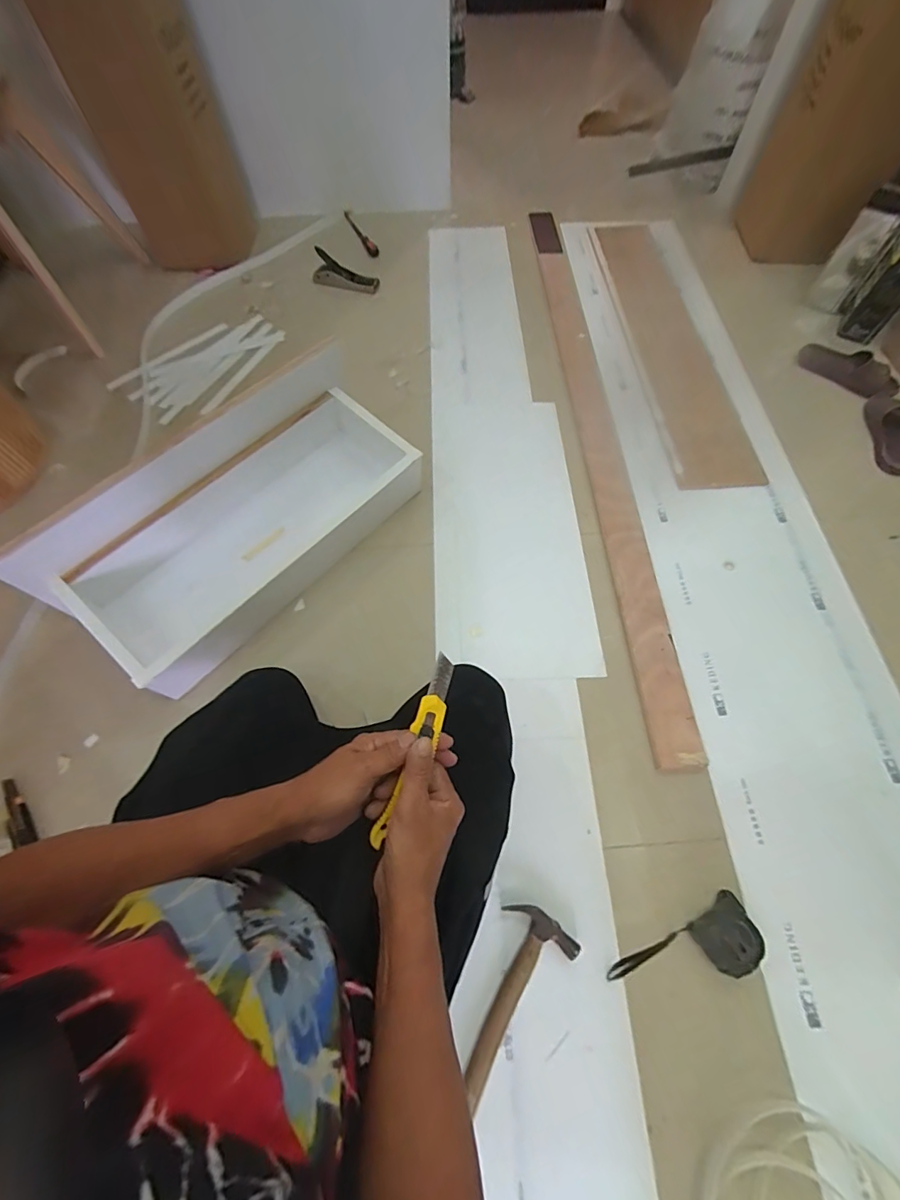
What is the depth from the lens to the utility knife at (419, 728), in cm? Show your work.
Edge pixels: (449, 660), (377, 851)
Real size across the line of sight ≈ 19.4 cm
Apparent size = √((449 − 377)² + (851 − 660)²) = 204 px
Focal length ≈ 460 px
Depth = focal length × real size ÷ apparent size = 460 × 19.4 ÷ 204 = 43.7 cm
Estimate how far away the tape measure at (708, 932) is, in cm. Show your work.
Edge pixels: (609, 981), (735, 895)
Real size across the line of sight ≈ 21.5 cm
Apparent size = √((735 − 609)² + (981 − 895)²) = 153 px
Depth = focal length × real size ÷ apparent size = 460 × 21.5 ÷ 153 = 64.6 cm
